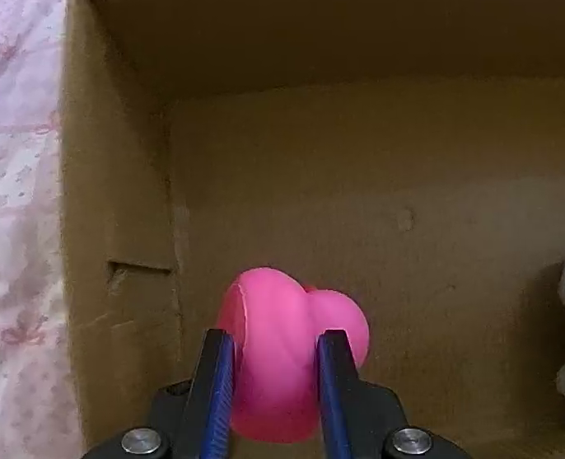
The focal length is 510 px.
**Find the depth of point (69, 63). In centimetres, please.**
~12.6 centimetres.

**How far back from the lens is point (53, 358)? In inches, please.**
~8.8 inches.

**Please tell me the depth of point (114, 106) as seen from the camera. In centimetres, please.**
~15.9 centimetres.

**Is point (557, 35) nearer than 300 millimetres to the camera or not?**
Yes.

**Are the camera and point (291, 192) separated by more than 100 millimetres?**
Yes.

